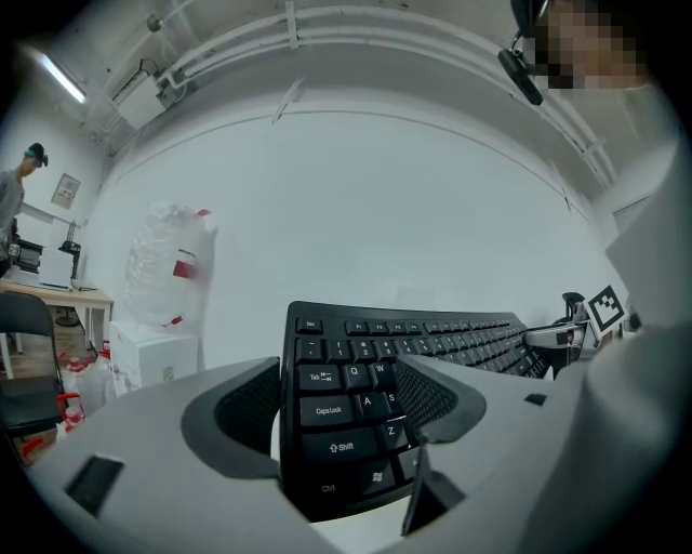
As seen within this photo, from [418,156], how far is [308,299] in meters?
0.872

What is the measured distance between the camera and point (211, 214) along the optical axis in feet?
2.132

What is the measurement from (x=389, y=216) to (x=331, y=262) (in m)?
0.302

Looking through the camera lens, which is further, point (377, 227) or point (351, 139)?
point (351, 139)

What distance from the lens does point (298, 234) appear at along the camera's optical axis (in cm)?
62.3

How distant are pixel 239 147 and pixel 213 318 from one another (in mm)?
963

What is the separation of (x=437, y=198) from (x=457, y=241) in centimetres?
21.8

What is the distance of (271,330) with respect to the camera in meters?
0.560

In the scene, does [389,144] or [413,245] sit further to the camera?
[389,144]

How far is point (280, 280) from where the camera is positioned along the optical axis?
0.594 meters

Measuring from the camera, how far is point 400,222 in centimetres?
62.6

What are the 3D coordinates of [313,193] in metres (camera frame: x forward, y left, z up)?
(0.651, 0.140, 0.359)

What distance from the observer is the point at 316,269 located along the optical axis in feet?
1.966

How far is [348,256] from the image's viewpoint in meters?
0.606

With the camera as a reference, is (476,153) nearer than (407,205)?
No

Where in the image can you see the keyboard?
(368, 368)

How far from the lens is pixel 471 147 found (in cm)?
71.1

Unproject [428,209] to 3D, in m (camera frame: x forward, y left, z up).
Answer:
(0.635, -0.361, 0.292)
